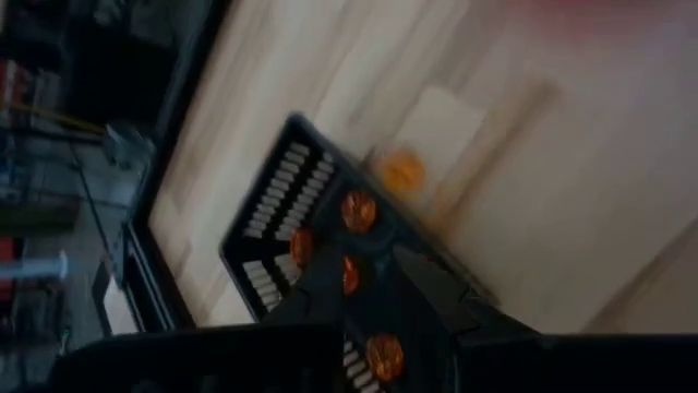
Based on this photo, what's the distance between the surface at [28, 83] and the surface at [161, 129]?
[1] 285.6 cm
[2] 579.8 cm
[3] 406.9 cm
[4] 826.0 cm
1
Based on this photo, what's the distance between the surface at [129, 331] and the surface at [491, 266]?
[1] 44.2 cm
[2] 95.2 cm
[3] 205.0 cm
1
Based on this photo, what's the distance between the surface at [550, 51] and the surface at [621, 289]?
[1] 11.2 cm
[2] 108.1 cm
[3] 50.8 cm
[4] 23.9 cm
1
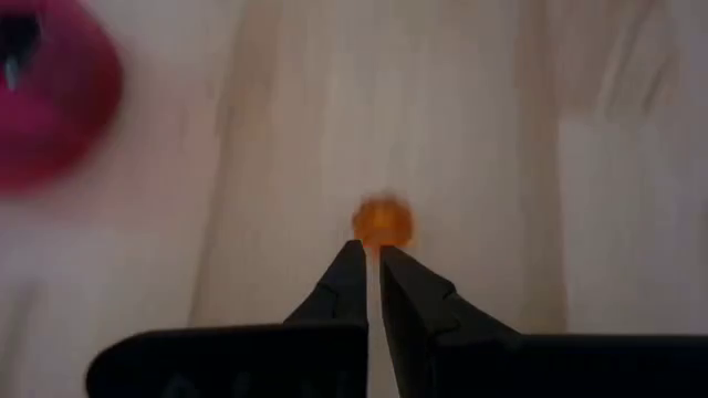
Based on this photo, what's the distance between the small orange bead at [381, 221] and the surface at [423, 196]?
2.0 cm
Based on this photo, what's the distance between the surface at [157, 123] and the surface at [33, 137]?
[1] 4.6 cm
[2] 8.4 cm
1
Based on this photo, what's the distance between the surface at [688, 49] and the surface at [354, 244]?
[1] 15.6 cm
[2] 10.3 cm
[3] 6.8 cm
[4] 23.6 cm
1
